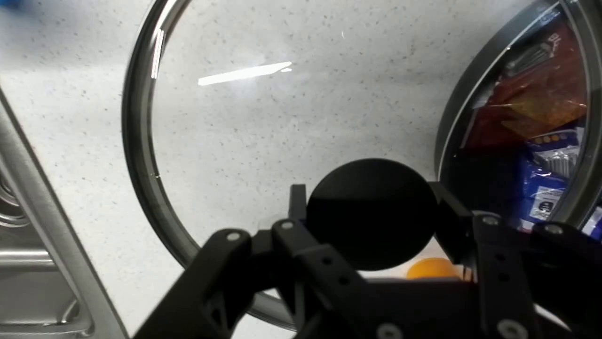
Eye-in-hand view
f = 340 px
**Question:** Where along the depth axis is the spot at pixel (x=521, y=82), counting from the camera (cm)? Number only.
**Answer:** 23

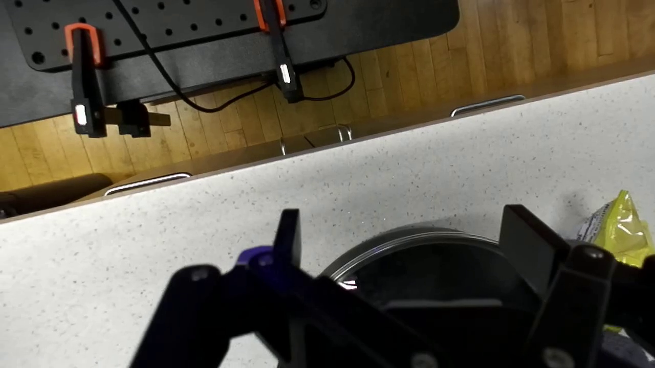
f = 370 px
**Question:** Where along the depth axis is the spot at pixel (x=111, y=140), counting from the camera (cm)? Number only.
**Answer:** 113

